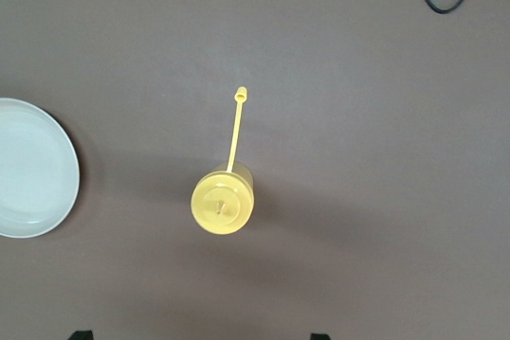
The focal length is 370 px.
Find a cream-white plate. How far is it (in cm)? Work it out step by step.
Pixel: (10, 157)
Endpoints: (11, 98), (11, 237)
Span in pixels = 237 - 98 = 139 px
Physical span: about 19.8 cm
Distance from the camera = focal length * physical span / span in pixels = 370 * 19.8 / 139 = 52.7 cm
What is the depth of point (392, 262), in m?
0.532
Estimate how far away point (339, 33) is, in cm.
47.6
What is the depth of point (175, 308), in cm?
56.8
